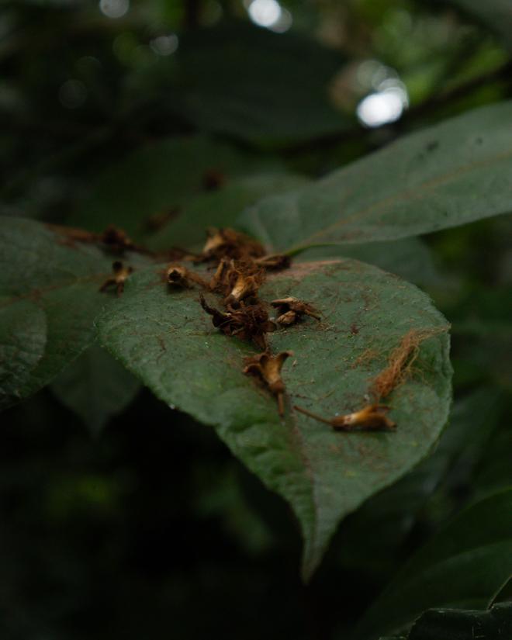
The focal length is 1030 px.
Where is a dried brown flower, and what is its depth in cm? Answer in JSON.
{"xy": [358, 420], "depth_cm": 29.2}
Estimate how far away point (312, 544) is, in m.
0.26
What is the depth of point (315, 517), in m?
0.26
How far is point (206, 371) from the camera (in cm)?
30.8
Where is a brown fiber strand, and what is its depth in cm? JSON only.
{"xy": [401, 361], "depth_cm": 31.1}
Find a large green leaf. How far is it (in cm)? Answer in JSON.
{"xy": [309, 380], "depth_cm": 31.3}
